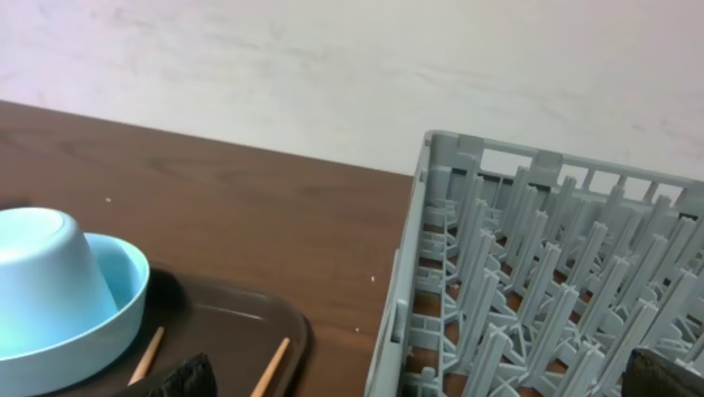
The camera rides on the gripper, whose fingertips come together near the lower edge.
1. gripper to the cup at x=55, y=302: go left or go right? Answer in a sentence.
From the hand's current position, the cup at x=55, y=302 is to the left.
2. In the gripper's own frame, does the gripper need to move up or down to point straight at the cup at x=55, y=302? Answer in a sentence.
In the tool frame, the vertical direction toward the cup at x=55, y=302 is down.
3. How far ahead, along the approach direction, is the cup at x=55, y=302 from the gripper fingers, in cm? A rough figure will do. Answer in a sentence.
Along the tool axis, the cup at x=55, y=302 sits beyond the tool tip by 13 centimetres.
